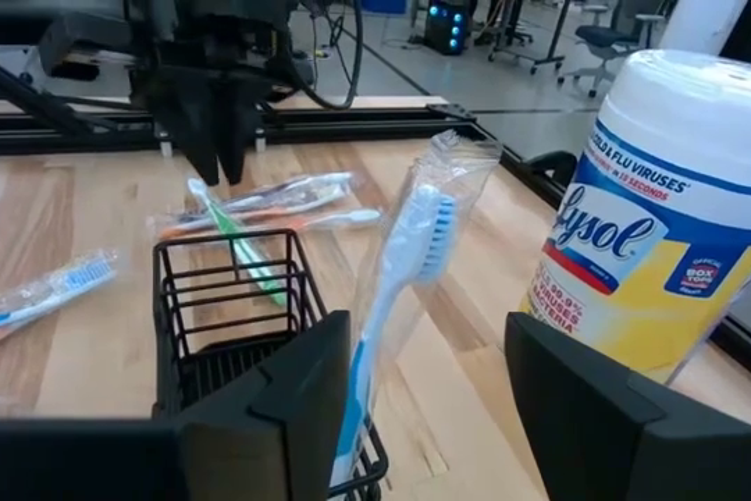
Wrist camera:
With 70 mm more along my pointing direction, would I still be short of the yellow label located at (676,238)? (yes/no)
Yes
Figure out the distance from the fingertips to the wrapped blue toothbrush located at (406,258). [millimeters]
32 mm
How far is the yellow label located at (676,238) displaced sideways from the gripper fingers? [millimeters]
Right: 125 mm
